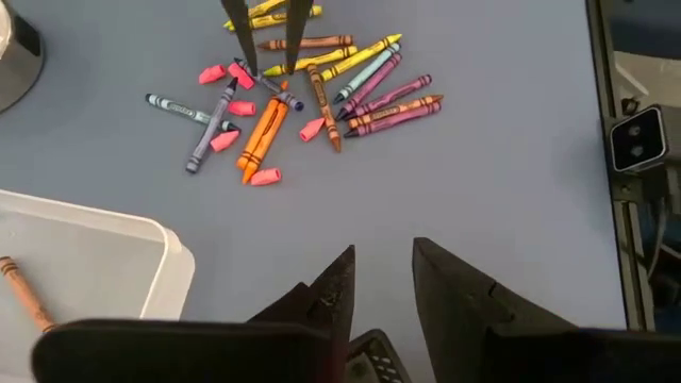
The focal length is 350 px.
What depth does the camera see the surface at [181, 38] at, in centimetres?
Approximately 33.3 centimetres.
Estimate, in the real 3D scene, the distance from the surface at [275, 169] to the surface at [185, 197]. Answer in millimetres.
Approximately 78 millimetres.
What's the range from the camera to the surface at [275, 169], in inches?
Approximately 11.2 inches.
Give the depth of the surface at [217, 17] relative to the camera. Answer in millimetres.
Approximately 341 millimetres.
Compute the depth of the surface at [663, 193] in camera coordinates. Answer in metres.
Approximately 0.259 metres.
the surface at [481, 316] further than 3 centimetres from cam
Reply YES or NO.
YES.
